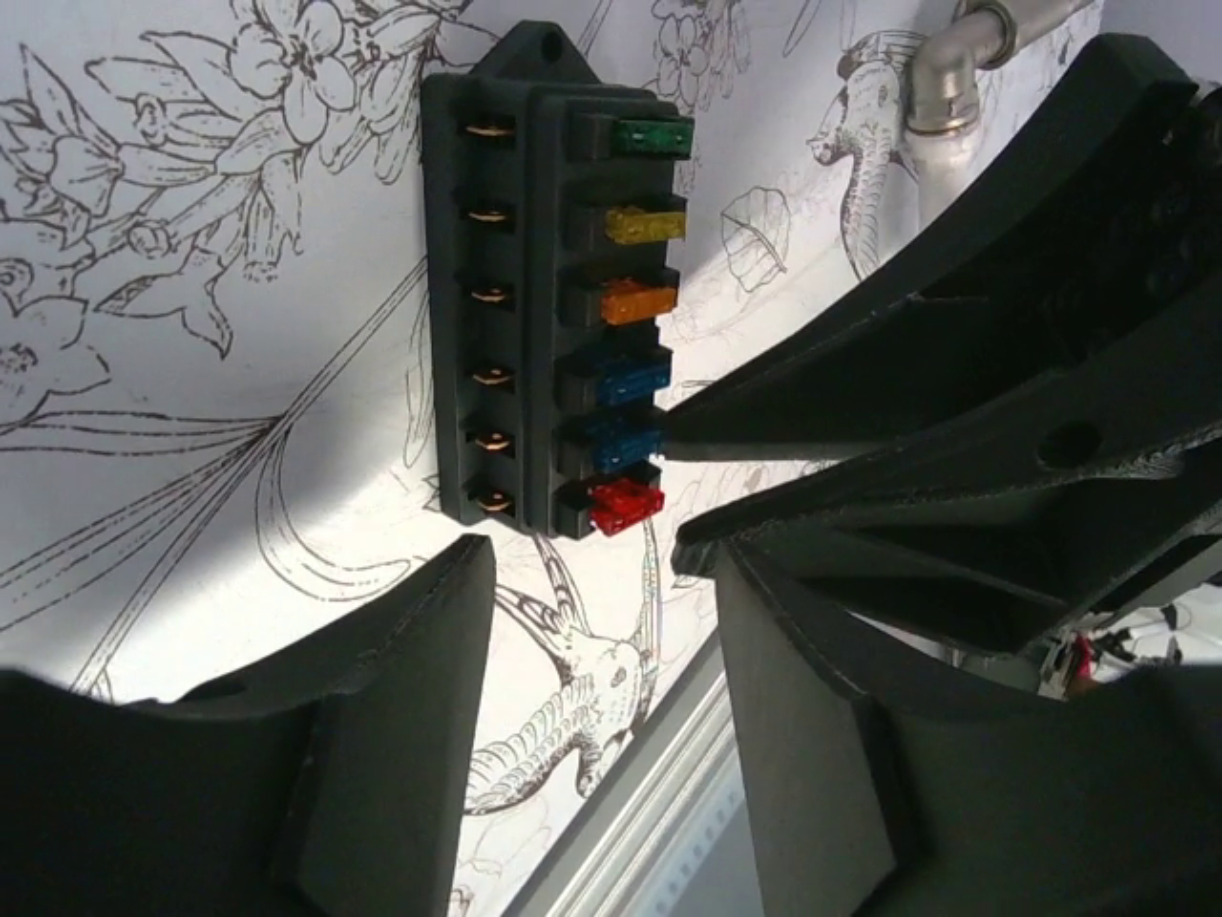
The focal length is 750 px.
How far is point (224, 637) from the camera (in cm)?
14.4
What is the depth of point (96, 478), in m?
0.117
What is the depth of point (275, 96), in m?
0.118
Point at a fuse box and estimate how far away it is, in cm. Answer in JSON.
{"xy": [554, 211], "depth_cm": 13.5}
